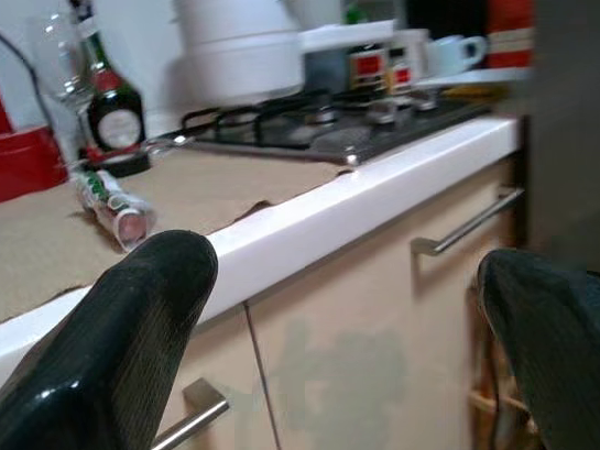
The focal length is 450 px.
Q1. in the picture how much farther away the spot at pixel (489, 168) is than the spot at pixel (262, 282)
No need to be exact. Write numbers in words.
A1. Nineteen centimetres.

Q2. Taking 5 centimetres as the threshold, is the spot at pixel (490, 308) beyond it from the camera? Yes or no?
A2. Yes.

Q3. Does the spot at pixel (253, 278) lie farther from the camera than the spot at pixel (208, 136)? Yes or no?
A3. No.

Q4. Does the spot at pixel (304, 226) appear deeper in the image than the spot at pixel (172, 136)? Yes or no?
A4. No.

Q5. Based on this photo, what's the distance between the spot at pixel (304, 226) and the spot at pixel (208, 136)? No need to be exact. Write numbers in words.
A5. Thirty-seven centimetres.

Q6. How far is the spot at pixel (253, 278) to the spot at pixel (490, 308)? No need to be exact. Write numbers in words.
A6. Twenty-two centimetres.

